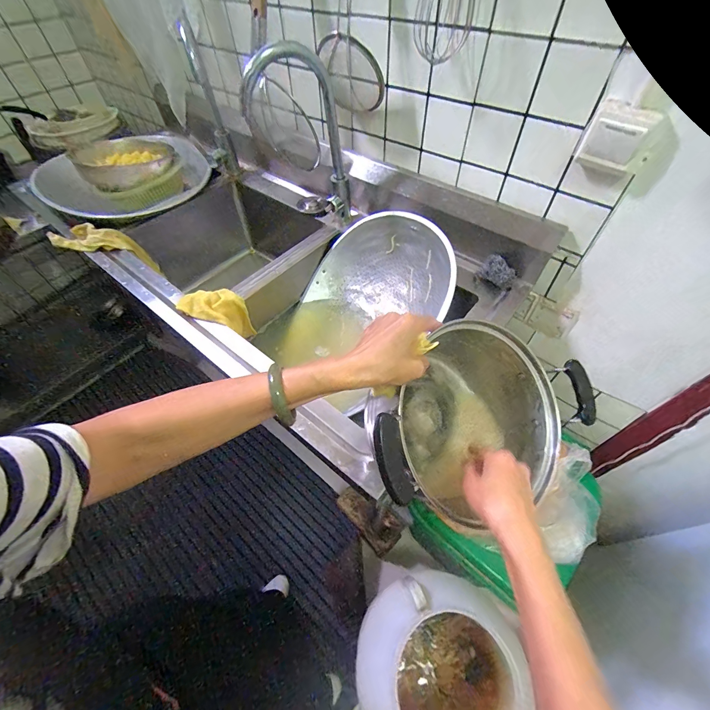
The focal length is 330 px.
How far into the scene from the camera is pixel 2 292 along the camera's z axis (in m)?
1.17

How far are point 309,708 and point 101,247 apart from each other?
1.46 metres

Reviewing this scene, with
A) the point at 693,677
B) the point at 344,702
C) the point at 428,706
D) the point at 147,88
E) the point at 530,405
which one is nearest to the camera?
the point at 530,405

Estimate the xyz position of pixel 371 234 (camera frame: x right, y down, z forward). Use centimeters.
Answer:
(3.9, -29.4, 81.0)

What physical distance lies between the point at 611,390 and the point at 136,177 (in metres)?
1.34

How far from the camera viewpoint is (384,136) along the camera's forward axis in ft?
2.56

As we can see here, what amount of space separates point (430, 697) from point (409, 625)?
427 millimetres

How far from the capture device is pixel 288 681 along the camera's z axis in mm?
1079

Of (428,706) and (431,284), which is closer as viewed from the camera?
(431,284)

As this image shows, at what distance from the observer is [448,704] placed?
92.3 cm

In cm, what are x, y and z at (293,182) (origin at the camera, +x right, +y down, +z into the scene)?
(-18.0, -50.8, 97.5)

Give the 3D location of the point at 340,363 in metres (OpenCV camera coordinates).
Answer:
(-0.014, 0.009, 0.333)

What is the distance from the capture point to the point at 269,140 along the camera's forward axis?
3.166 feet

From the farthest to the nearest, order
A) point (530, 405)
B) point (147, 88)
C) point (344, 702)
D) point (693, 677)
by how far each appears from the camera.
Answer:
point (147, 88)
point (344, 702)
point (693, 677)
point (530, 405)

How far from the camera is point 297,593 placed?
47.84 inches

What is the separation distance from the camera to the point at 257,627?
1.15 metres

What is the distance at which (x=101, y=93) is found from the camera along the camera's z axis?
117.6 cm

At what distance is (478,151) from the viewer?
0.67 m

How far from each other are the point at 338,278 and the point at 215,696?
1.34 metres

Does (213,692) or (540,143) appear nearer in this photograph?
(540,143)

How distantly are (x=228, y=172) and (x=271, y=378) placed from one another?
1027 millimetres

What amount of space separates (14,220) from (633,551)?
2.17m
